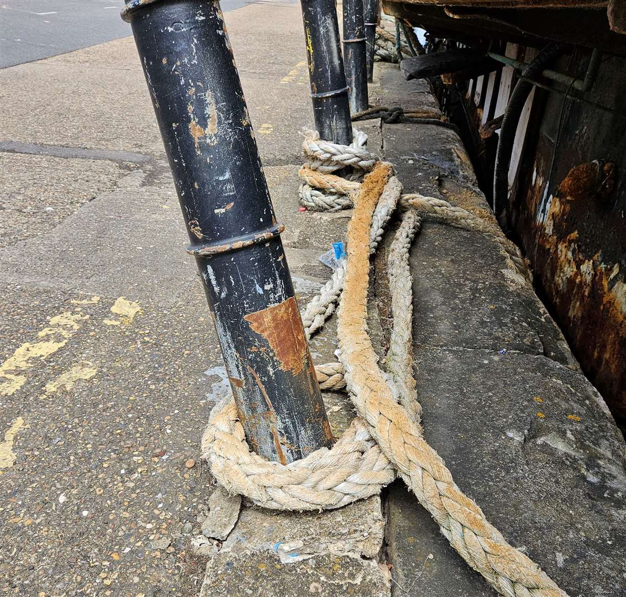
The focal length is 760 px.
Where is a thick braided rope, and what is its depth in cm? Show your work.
Position in the image: (322, 464)
Opposite edges: (272, 507), (400, 184)
Size in pixels = √((400 − 272)² + (507 − 184)²) = 347 px
Physical size ≈ 69.7 cm
Distance = focal length × physical size ÷ size in pixels = 760 × 69.7 ÷ 347 = 152.7 cm
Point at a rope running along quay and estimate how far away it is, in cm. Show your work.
Position in the image: (377, 393)
Opposite edges: (343, 146), (506, 596)
Size in pixels = √((506 − 343)² + (596 − 146)²) = 479 px
Physical size ≈ 97.5 cm
Distance = focal length × physical size ÷ size in pixels = 760 × 97.5 ÷ 479 = 154.7 cm
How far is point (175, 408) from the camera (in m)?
1.848
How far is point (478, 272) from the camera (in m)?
2.351
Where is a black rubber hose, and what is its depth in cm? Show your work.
Position in the image: (512, 127)
Opposite edges: (496, 216), (547, 45)
Size in pixels = √((547 − 496)² + (216 − 45)²) = 178 px
Physical size ≈ 78.6 cm
Distance = focal length × physical size ÷ size in pixels = 760 × 78.6 ÷ 178 = 335.6 cm
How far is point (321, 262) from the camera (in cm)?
257.0
